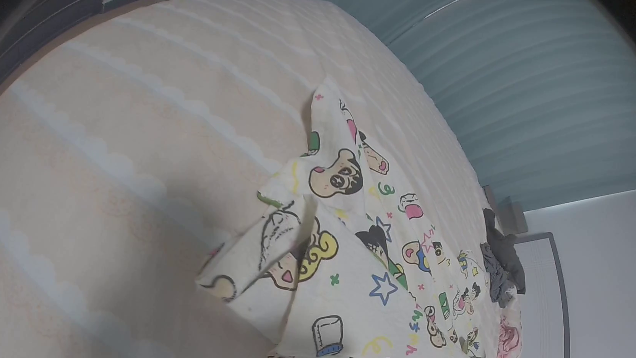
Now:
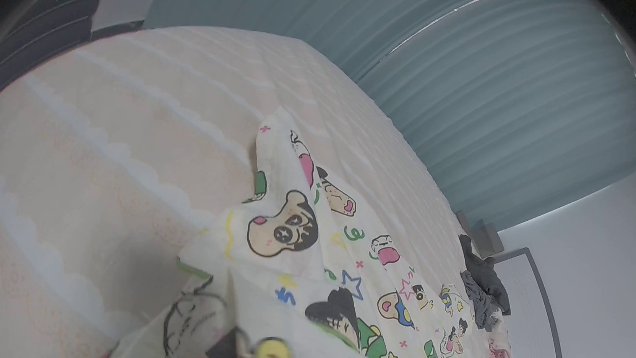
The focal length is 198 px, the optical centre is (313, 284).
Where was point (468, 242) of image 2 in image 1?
[491, 216]
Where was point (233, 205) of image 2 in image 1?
[295, 157]
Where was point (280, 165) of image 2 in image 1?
[332, 128]
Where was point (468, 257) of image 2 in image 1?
[490, 231]
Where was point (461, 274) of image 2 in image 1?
[481, 245]
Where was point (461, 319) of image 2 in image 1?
[475, 284]
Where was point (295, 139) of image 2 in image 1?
[343, 107]
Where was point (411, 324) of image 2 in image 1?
[429, 271]
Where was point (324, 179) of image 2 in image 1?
[363, 142]
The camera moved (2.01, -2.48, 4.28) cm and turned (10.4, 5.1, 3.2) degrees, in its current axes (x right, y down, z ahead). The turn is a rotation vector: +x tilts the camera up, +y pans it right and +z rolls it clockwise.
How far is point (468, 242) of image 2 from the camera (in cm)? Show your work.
Same point in image 1: (491, 216)
Lens distortion: too large to triangulate
Estimated depth ≈ 82.8 cm
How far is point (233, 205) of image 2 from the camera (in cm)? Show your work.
Same point in image 1: (295, 157)
Lens distortion: too large to triangulate
Estimated depth ≈ 12.3 cm
